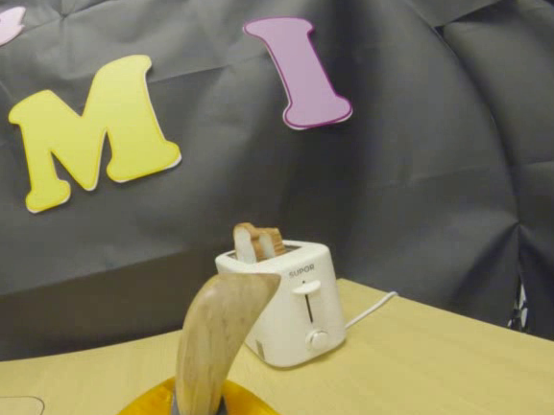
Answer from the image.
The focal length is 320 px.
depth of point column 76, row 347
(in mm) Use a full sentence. Point column 76, row 347 has a depth from the camera of 501 millimetres.
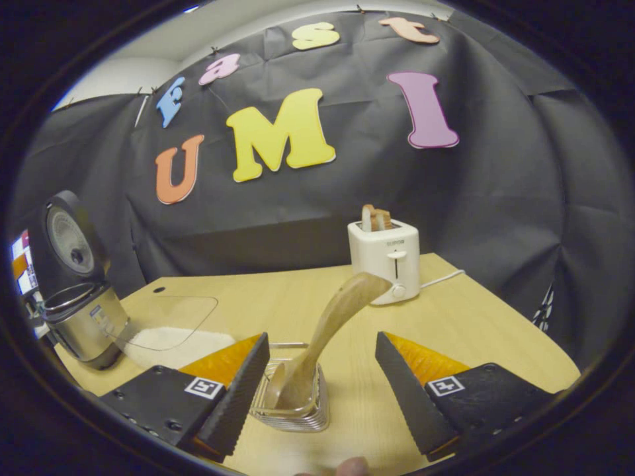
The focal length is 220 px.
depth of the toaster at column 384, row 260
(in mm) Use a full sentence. The toaster at column 384, row 260 has a depth from the camera of 404 millimetres.
